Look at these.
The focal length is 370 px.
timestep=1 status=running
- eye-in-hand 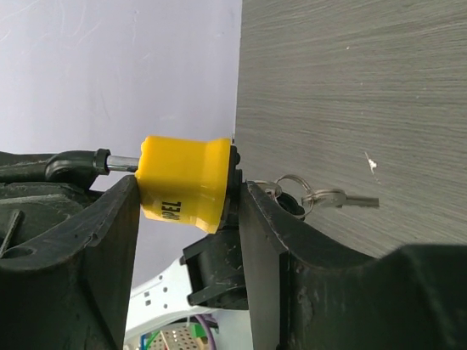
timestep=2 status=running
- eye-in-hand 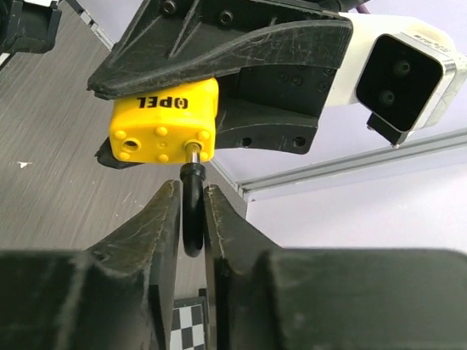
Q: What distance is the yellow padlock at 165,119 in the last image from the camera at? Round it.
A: about 15 cm
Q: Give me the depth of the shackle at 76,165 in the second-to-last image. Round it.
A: about 15 cm
